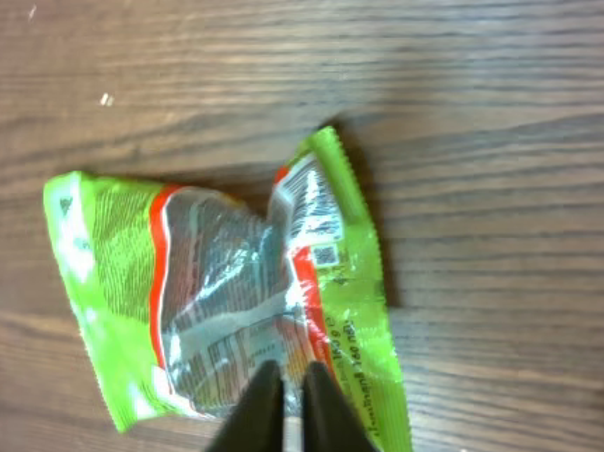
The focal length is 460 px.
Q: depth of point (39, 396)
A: 29.1 centimetres or so.
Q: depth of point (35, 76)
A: 22.0 centimetres or so.
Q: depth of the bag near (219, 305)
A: 18.4 centimetres or so.
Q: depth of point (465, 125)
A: 18.8 centimetres or so.
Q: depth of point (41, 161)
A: 23.5 centimetres or so.
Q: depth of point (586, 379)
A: 21.2 centimetres or so.
